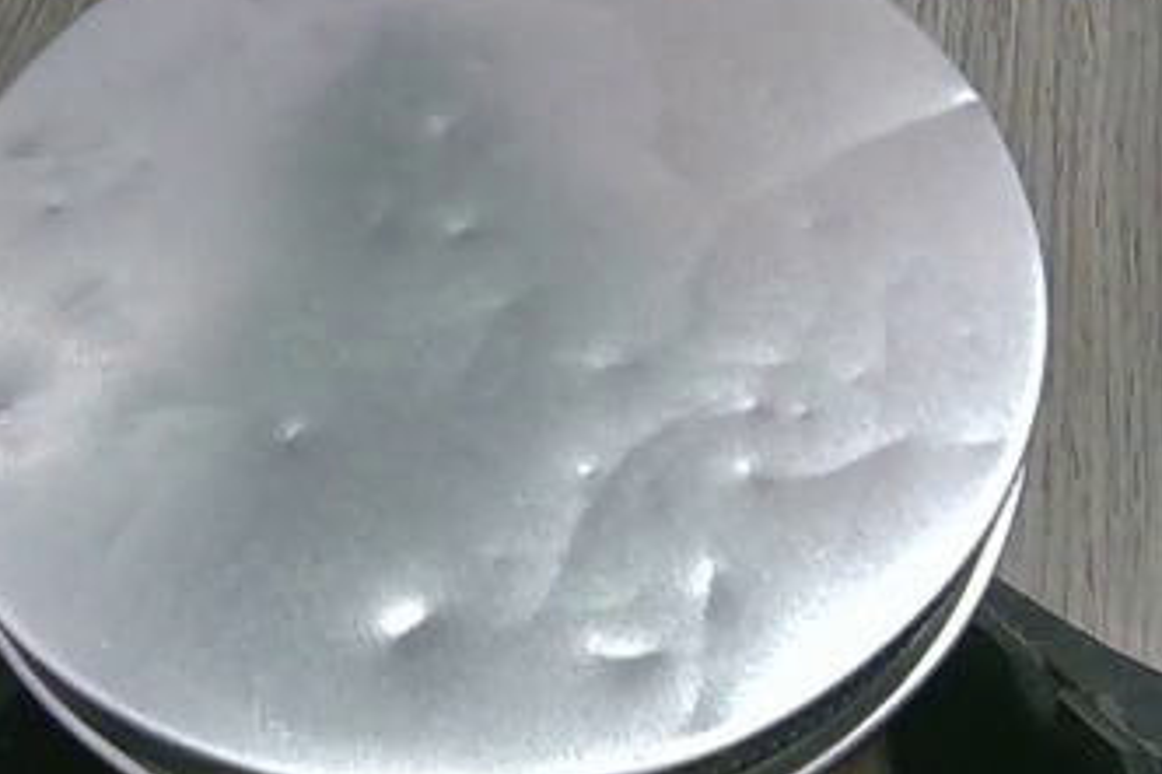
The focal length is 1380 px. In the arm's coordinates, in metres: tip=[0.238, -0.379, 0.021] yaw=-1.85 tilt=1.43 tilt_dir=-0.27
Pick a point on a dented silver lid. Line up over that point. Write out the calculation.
Dented silver lid: at (484, 330)
Spot straight below the gripper: (522, 571)
Gap right in the picture ≈ 0.003 m
Gap up in the picture ≈ -0.010 m, after correcting for the viewing angle (in raw pixels, the point is above the landing spot)
Picture right, in the arm's axes = (cos(yaw), sin(yaw)) = (cos(-1.85), sin(-1.85)) = (-0.276, -0.961)
Picture up, in the arm's axes = (-sin(yaw), cos(yaw)) = (0.961, -0.276)
Move = gap right × picture right + gap up × picture up = 0.003 × (-0.276, -0.961) + (-0.010) × (0.961, -0.276) = (-0.010, 0.000) m
Target = tip + move = (0.238, -0.379) + (-0.010, 0.000) = (0.228, -0.379) m
Length of the move = √((-0.010)² + 0.000²) = 0.010 m
Lined up already (within 0.02 m)? 0.010 < 0.02, so yes
